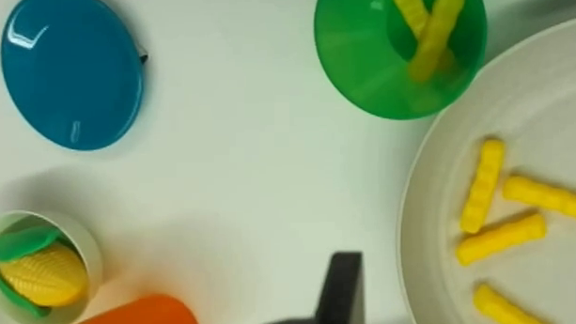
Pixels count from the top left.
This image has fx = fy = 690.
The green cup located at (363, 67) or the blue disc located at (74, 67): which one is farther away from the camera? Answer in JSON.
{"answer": "blue disc"}
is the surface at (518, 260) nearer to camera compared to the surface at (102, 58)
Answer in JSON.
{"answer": true}
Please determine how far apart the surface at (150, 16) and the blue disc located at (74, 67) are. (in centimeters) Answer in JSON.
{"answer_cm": 6.0}
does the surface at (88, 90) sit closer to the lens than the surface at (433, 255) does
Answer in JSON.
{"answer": false}
